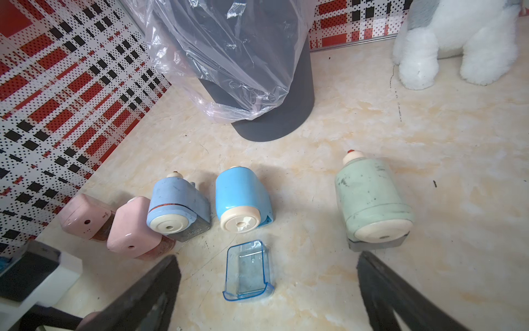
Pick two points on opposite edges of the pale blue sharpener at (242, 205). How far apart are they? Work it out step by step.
Physical size ≈ 7.9 cm
Edge pixels: (231, 168), (250, 229)
Size in the image = √((250 − 231)² + (229 − 168)²) = 64 px
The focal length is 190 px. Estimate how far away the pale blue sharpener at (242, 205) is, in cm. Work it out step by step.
Depth = focal length × physical size ÷ size in the image = 190 × 7.9 ÷ 64 = 23.5 cm
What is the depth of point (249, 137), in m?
0.388
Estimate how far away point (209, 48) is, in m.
0.213
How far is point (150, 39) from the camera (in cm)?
23.0
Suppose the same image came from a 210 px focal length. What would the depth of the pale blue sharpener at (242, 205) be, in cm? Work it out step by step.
Depth = focal length × physical size ÷ size in the image = 210 × 7.9 ÷ 64 = 25.9 cm
